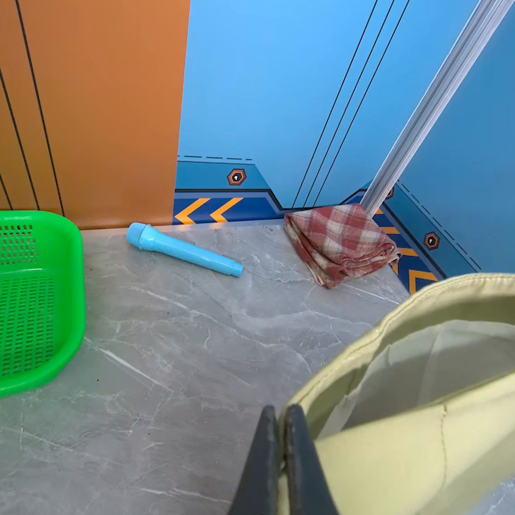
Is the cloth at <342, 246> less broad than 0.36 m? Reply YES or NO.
YES
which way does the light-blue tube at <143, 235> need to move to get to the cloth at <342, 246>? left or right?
Right
